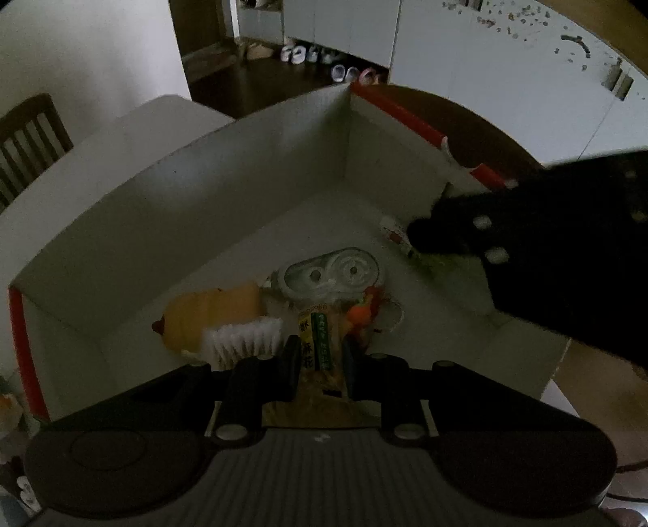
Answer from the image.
Operator: What's the distance to the point at (428,320) from the camera position? Answer in inches. Just the number.
Robot: 8.9
Operator: Find a small white tube and give the pixel.
Robot: (393,228)
Operator: Give the pixel coordinates of the white-bristled brush.
Robot: (242,336)
